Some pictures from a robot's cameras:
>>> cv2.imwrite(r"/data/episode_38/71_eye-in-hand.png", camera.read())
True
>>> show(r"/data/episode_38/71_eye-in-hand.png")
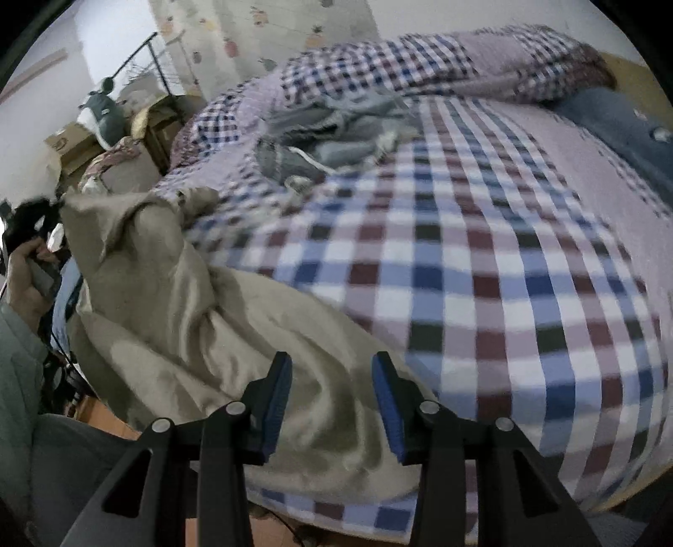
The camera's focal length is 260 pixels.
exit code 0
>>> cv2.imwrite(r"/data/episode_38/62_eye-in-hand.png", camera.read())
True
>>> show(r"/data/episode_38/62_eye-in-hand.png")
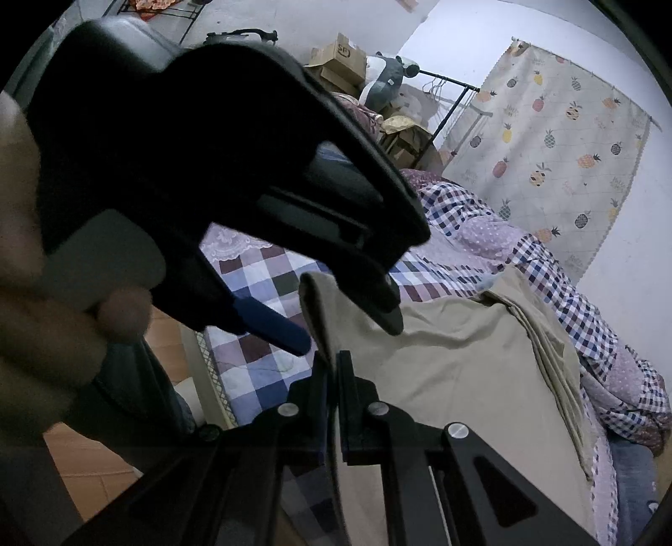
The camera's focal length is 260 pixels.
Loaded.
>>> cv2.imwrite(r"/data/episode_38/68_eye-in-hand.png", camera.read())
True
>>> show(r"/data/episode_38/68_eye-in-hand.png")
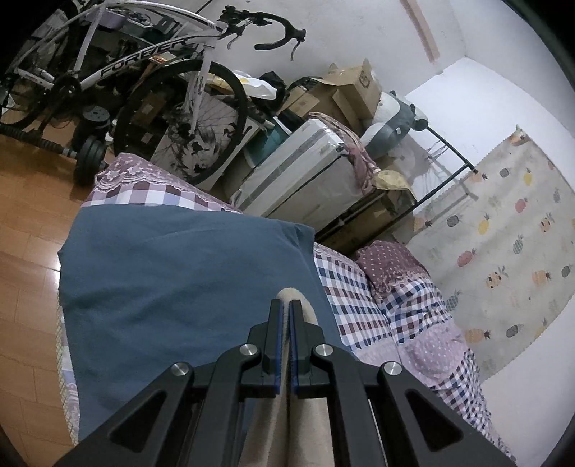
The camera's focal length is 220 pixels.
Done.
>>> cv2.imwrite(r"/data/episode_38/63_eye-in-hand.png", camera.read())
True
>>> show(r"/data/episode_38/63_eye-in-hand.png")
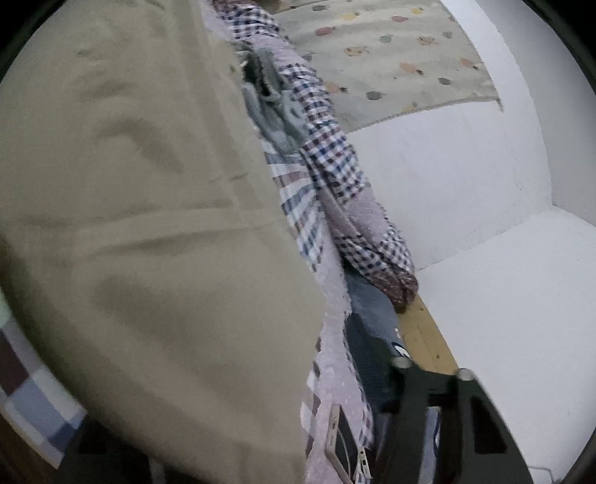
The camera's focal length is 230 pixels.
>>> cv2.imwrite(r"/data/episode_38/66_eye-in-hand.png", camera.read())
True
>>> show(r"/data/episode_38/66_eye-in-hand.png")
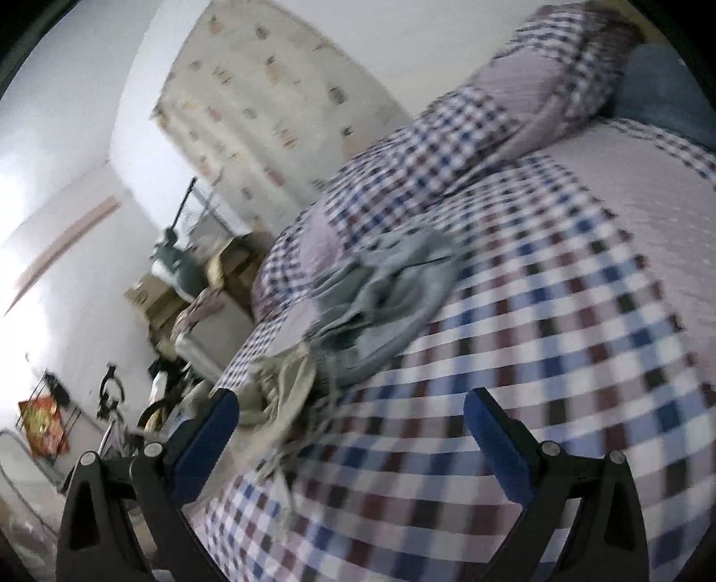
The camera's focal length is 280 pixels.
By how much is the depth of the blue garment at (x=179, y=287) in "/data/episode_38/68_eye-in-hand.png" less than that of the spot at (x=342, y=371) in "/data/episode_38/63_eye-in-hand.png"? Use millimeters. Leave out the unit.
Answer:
156
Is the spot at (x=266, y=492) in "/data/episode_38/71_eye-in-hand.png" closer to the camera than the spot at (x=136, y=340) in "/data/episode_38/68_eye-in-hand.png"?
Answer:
no
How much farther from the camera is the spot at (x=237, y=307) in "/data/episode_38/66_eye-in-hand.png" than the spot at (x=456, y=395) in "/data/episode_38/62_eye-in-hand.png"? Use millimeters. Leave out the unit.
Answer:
1323
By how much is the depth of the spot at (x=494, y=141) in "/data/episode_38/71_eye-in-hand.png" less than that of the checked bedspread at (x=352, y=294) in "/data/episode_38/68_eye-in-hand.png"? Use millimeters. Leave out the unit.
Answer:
276
